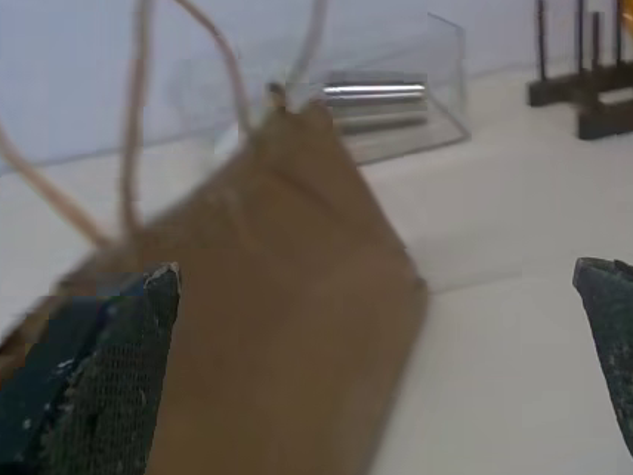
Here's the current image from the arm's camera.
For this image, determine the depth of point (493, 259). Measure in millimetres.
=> 337 mm
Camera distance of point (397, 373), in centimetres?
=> 26.7 cm
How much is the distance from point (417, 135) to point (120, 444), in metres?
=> 0.480 m
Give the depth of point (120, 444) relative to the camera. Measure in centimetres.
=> 7.7 cm
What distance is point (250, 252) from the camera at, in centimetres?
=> 21.7 cm
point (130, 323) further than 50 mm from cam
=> yes
